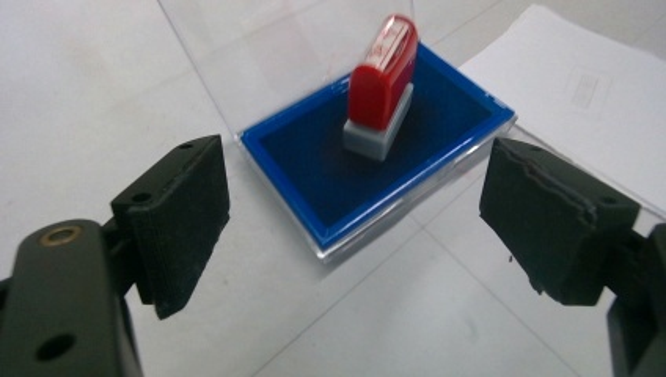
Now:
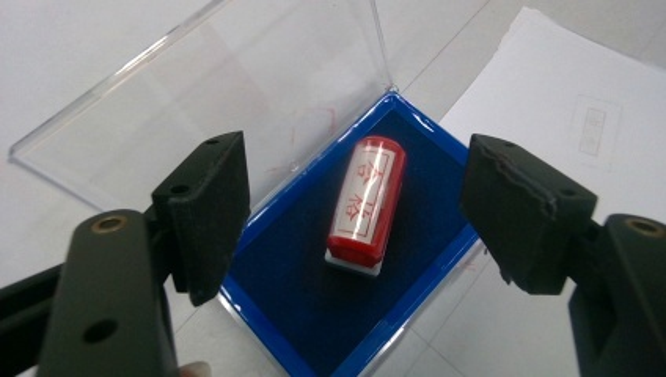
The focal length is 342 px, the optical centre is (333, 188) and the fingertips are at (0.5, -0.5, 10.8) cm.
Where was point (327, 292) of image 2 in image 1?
[339, 166]
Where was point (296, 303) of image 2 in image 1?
[312, 171]
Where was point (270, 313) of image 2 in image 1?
[290, 175]
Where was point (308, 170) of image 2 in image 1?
[337, 83]
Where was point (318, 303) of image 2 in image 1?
[330, 173]
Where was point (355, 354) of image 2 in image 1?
[357, 211]
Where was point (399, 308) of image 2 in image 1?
[397, 184]
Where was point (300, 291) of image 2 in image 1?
[317, 163]
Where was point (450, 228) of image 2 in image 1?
[450, 134]
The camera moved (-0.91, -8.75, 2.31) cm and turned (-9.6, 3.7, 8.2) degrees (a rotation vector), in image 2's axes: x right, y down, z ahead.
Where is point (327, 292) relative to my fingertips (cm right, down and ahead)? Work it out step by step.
Same point in image 1: (339, 166)
Lens distortion: small
Corrected for the turn = (339, 166) rotated by (9.6, -3.7, -8.2) degrees = (309, 108)
Shift in y = 108 - 292 = -184 px
Pixels from centre = 108 - 188 = -80 px
Depth = (focal length × move down - pixels from centre × move ahead) / shift = (342 × (-8.75) - (-80) × 2.31) / (-184) = (-2992.5 - (-184.8)) / (-184) = -2807.7 / (-184) = 15.3 cm
Right of the camera = (x - centre x) × depth / focal length = (327 - 333) × 15.3 / 342 = -0.3 cm
Down from the camera = (y - centre y) × depth / focal length = (292 - 188) × 15.3 / 342 = 4.7 cm
Offset = (right, down, depth) - fingertips = (-0.3, 4.7, 15.3) - (0.5, -0.5, 10.8) = (-0.8, 5.2, 4.5) cm
Would the fingertips close on that exact spot? no
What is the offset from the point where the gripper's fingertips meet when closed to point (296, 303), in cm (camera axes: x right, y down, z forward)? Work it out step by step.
Same point in image 1: (312, 171)
Lens distortion: small
Corrected for the turn = (312, 171) rotated by (9.6, -3.7, -8.2) degrees = (283, 117)
Shift in y = 117 - 303 = -186 px
Pixels from centre = 117 - 188 = -71 px
Depth = (focal length × move down - pixels from centre × move ahead) / shift = (342 × (-8.75) - (-71) × 2.31) / (-186) = (-2992.5 - (-164.01)) / (-186) = -2828.49 / (-186) = 15.2 cm
Right of the camera = (x - centre x) × depth / focal length = (296 - 333) × 15.2 / 342 = -1.6 cm
Down from the camera = (y - centre y) × depth / focal length = (303 - 188) × 15.2 / 342 = 5.1 cm
Offset = (right, down, depth) - fingertips = (-1.6, 5.1, 15.2) - (0.5, -0.5, 10.8) = (-2.1, 5.6, 4.4) cm
Would the fingertips close on that exact spot? no
